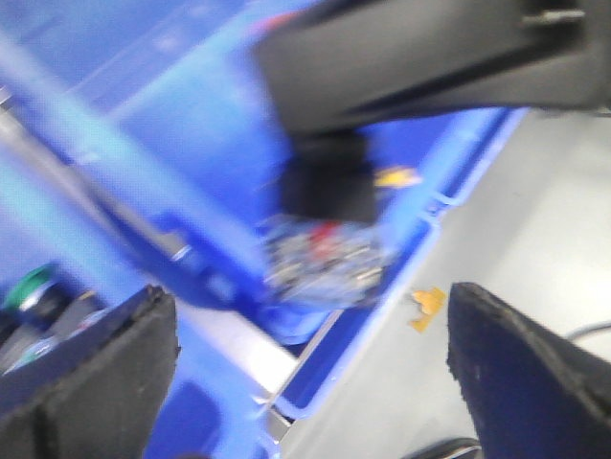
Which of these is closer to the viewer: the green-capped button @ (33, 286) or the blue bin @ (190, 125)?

The green-capped button, by the look of it.

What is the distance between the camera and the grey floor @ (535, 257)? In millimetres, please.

The camera is 1312 mm from the grey floor @ (535, 257).

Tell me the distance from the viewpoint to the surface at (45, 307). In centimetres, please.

The surface at (45, 307) sits about 34.0 cm away.

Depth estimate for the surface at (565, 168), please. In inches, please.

I'd say 56.4 in.

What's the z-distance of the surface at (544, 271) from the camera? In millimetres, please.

Depth: 1298 mm.

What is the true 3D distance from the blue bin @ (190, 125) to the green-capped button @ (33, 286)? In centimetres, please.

My estimate is 18.8 cm.

